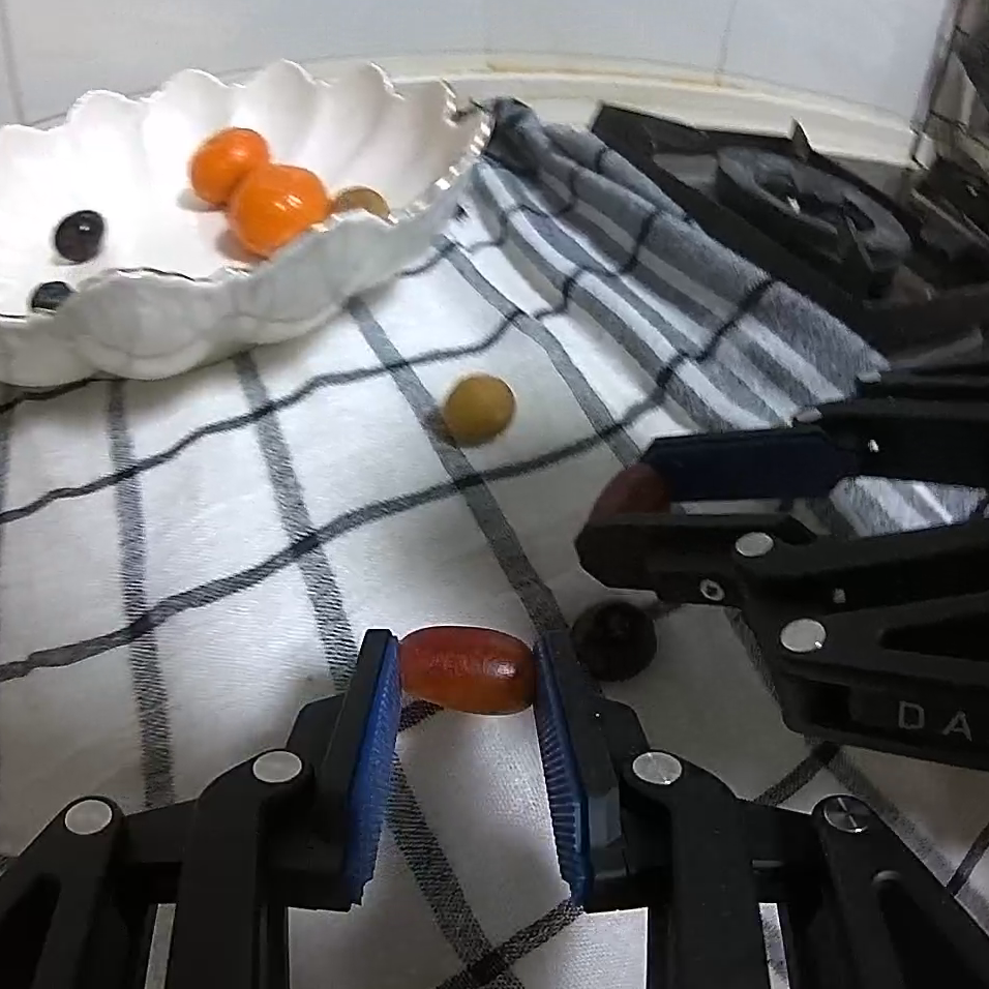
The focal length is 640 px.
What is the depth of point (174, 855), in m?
0.06
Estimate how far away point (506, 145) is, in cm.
35.4
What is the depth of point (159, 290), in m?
0.15
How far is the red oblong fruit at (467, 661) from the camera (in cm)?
13.2
